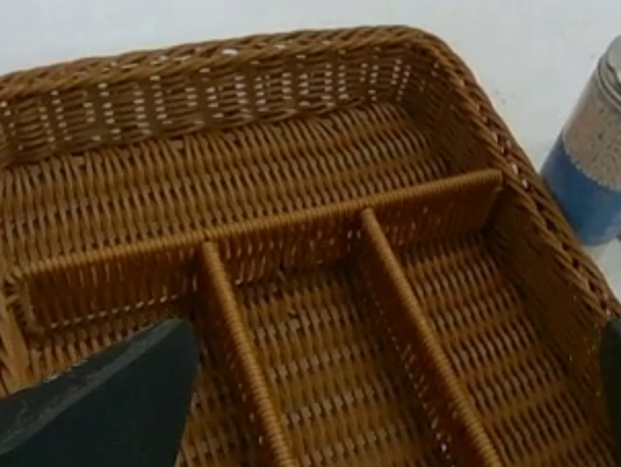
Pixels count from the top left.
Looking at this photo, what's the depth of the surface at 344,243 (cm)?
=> Roughly 43.7 centimetres.
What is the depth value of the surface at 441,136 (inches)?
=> The camera is 20.0 inches from the surface at 441,136.
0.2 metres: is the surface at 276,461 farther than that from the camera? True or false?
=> True.
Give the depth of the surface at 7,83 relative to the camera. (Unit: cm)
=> That's 43.6 centimetres.
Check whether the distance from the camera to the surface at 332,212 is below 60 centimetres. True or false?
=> True.
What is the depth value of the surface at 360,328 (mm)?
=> The surface at 360,328 sits about 432 millimetres away.
